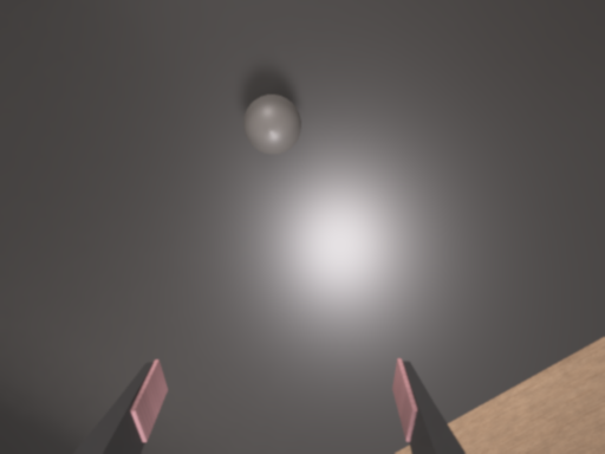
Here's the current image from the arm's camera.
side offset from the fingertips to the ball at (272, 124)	Left by 21mm
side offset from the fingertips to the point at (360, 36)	Right by 63mm
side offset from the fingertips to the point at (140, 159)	Left by 175mm
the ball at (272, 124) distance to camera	306mm
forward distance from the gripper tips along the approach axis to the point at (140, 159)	289mm
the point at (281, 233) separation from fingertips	302mm
